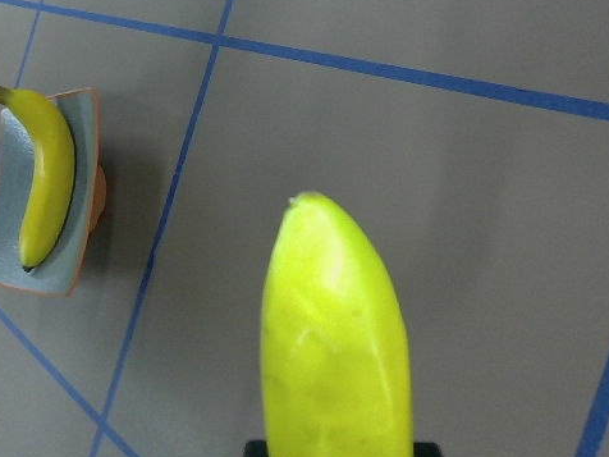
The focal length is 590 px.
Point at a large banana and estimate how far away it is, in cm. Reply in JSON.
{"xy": [337, 403], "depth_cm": 13.0}
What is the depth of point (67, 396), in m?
0.630
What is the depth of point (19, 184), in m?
0.674
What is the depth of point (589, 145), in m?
0.345
